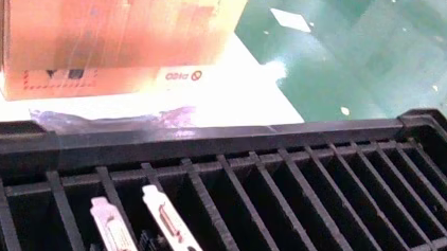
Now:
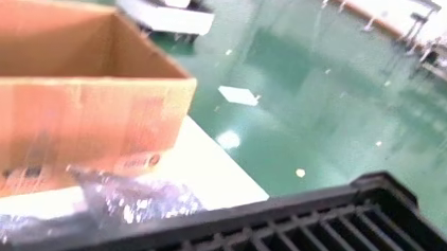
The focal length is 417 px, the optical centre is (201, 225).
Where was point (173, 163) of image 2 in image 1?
[215, 81]
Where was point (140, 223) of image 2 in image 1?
[178, 130]
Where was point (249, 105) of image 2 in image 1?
[301, 31]
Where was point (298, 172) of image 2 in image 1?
[342, 109]
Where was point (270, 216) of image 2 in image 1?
[308, 141]
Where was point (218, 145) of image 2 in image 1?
[264, 70]
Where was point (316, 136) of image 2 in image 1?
[368, 73]
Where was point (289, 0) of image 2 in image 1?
out of view
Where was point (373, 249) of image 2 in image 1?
[408, 187]
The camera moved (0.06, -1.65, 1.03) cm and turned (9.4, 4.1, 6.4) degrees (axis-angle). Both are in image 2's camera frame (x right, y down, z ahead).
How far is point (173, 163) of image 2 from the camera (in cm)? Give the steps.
Same point in image 1: (215, 81)
Lens distortion: small
Without the rotation = (215, 81) rotated by (-9.4, -4.1, -6.4) degrees = (173, 155)
Parallax in y = 155 - 163 = -8 px, too small to triangulate
Depth ≈ 69.6 cm
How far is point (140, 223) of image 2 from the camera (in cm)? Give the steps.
Same point in image 1: (178, 130)
Lens distortion: small
Without the rotation = (178, 130) rotated by (-9.4, -4.1, -6.4) degrees = (142, 204)
Parallax in y = 204 - 223 = -19 px
Pixels from centre = 204 - 225 = -21 px
Depth = (focal length * move down - pixels from centre * move ahead) / parallax = (417 * (-1.65) - (-21) * 1.03) / (-19) = (-688.05 - (-21.63)) / (-19) = -666.42 / (-19) = 35.1 cm
